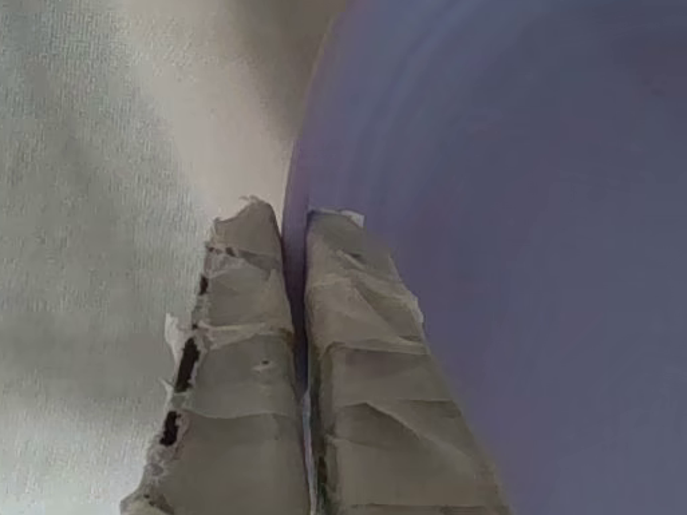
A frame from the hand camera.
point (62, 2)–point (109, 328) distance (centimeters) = 6.1
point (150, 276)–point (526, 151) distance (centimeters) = 8.0
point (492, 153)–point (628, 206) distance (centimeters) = 3.4
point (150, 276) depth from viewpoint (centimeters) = 16.3
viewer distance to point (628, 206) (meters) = 0.192
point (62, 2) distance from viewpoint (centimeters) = 15.2
